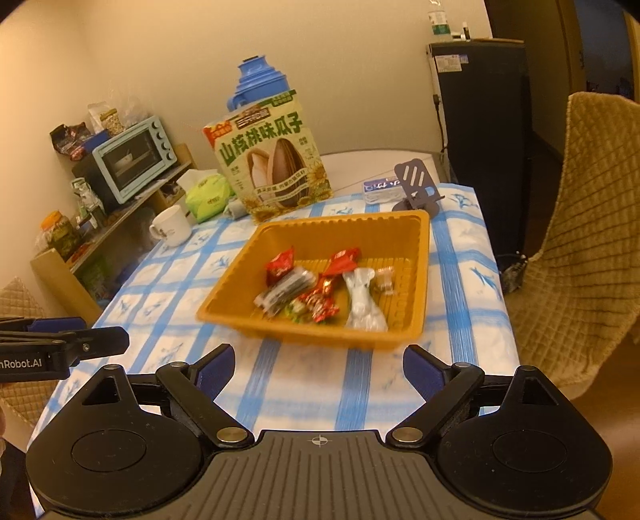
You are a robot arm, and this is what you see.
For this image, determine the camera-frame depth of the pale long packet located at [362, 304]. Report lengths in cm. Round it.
35 cm.
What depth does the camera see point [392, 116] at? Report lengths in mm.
About 1058 mm from the camera.
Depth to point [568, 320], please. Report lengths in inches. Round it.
22 in or so.
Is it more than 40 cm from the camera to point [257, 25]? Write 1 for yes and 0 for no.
1
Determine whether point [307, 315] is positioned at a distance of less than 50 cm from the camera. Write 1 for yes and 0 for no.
1
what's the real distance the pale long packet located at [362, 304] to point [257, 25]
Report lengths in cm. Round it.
Somewhere around 122 cm.
